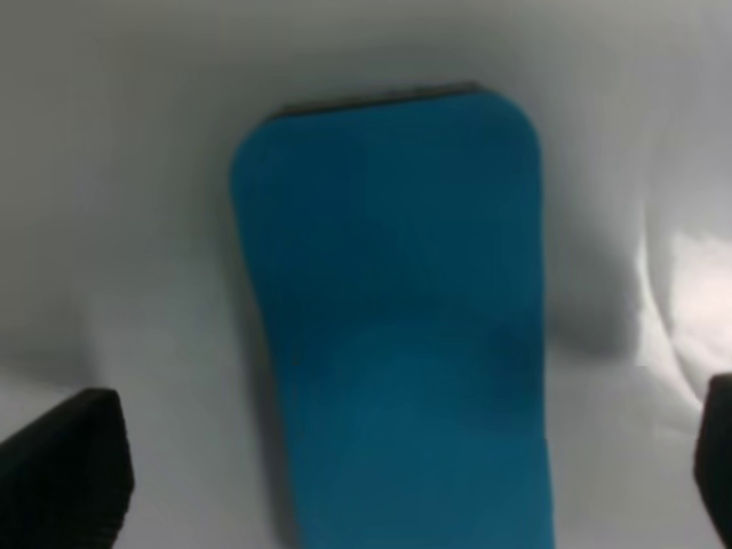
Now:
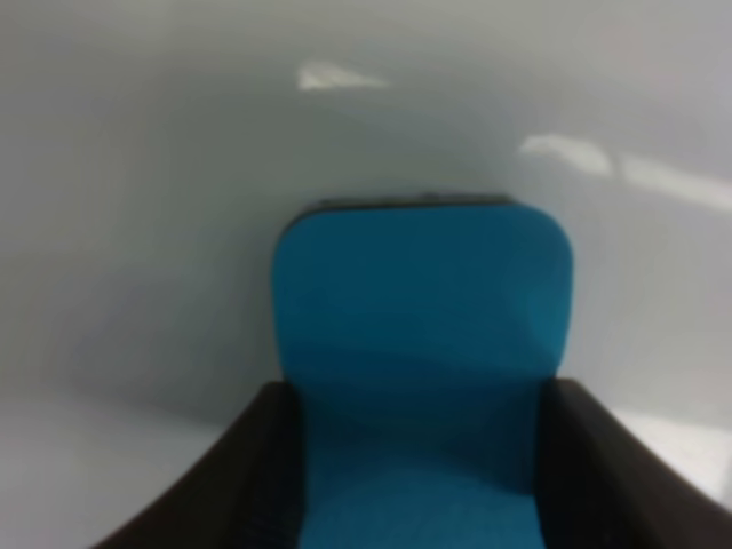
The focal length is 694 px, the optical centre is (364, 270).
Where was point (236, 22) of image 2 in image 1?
out of view
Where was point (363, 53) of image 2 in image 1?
out of view
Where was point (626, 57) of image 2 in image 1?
out of view
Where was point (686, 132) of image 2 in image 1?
out of view
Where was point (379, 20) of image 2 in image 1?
out of view
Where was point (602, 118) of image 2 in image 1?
out of view
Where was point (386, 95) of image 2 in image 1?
out of view
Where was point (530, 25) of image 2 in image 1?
out of view
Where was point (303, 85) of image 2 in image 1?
out of view
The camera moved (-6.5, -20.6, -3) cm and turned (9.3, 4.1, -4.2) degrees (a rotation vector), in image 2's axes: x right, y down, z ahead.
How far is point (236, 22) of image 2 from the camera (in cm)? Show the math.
Same point in image 1: out of view, so can't triangulate
Depth ≈ 10.5 cm
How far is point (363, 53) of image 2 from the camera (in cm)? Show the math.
Same point in image 1: out of view, so can't triangulate
Depth ≈ 10.8 cm
